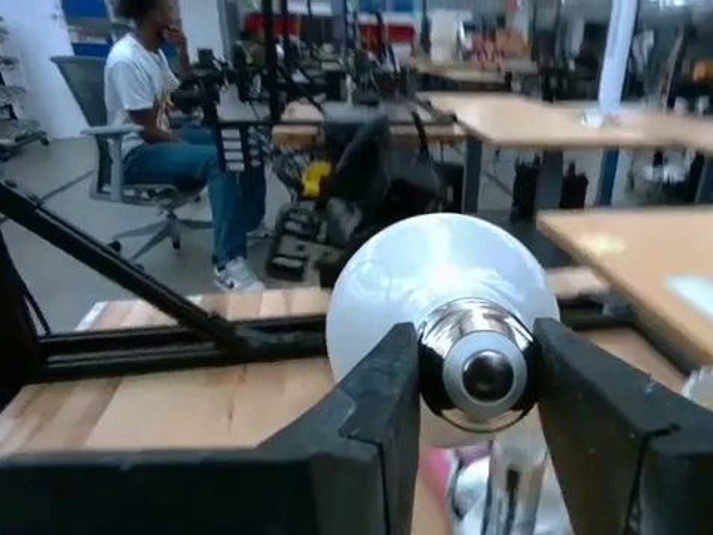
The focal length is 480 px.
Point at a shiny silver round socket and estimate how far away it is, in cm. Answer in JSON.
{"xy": [477, 344], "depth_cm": 9.1}
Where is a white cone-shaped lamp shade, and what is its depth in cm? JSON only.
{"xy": [444, 257], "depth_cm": 12.6}
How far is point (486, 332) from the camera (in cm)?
9.3
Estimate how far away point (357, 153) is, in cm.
39.7
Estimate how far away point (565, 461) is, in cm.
8.2
